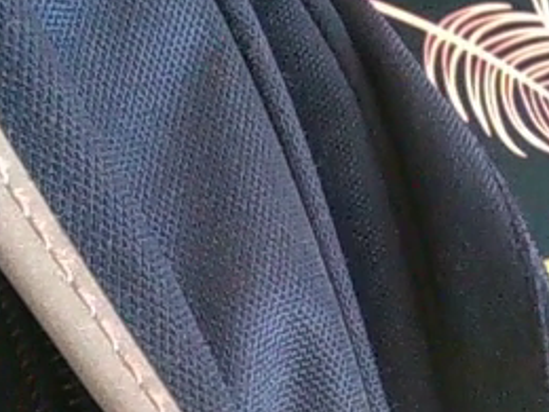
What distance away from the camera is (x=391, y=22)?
794mm

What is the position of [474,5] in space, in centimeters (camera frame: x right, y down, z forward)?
(17.9, -17.9, 77.3)

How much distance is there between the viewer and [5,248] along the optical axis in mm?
75

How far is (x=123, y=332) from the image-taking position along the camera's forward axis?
0.07 m

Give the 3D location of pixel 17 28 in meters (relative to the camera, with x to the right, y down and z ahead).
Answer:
(-0.026, -0.018, 0.087)

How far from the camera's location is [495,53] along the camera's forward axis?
0.77 meters

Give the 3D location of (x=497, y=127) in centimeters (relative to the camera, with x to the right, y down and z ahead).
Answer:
(20.1, -6.9, 76.7)

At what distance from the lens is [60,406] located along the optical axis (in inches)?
3.76

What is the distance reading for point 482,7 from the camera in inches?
30.35

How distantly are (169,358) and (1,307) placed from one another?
0.03 metres

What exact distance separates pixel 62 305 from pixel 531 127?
0.73 m

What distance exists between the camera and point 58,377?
0.315 feet

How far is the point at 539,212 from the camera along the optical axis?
75.5 cm

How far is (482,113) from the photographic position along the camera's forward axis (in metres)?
0.77
